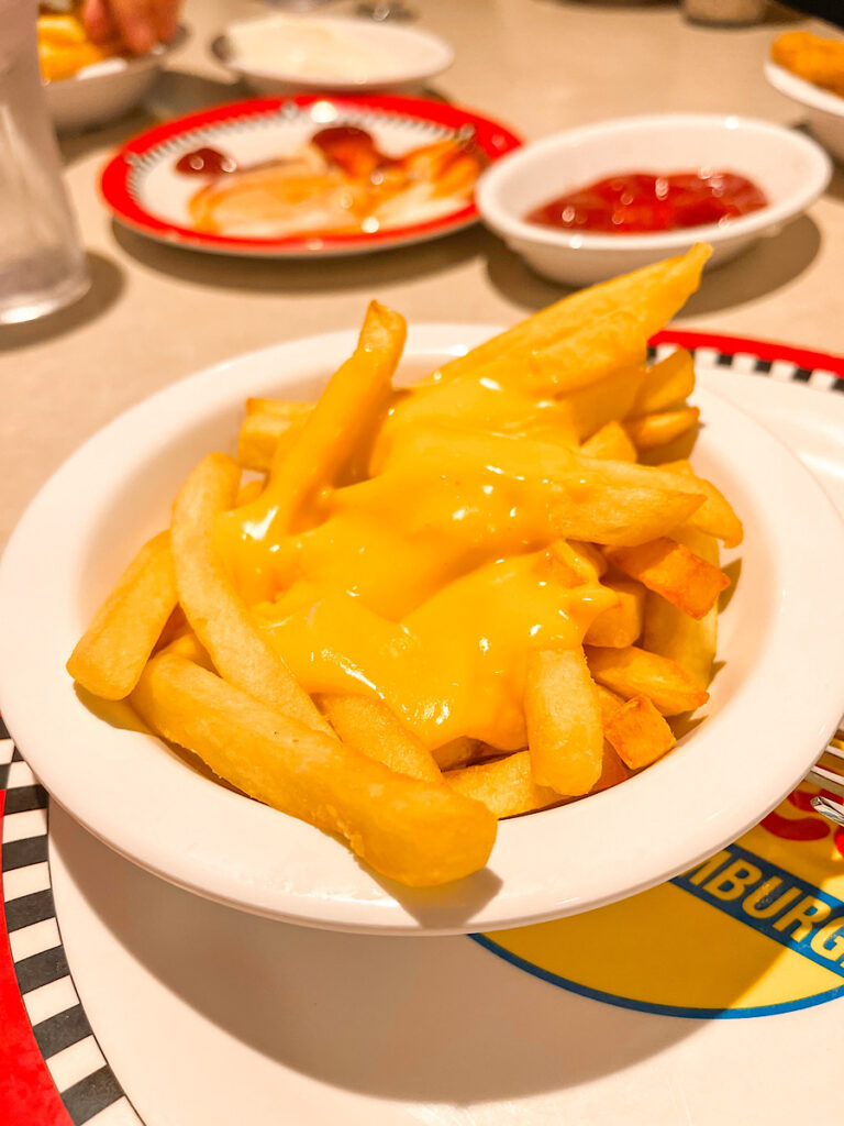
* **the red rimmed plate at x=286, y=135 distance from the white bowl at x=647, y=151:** 15.4 cm.
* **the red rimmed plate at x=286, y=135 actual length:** 16.8 cm.
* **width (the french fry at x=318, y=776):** 1.9 cm.
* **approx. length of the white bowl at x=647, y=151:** 12.5 cm.
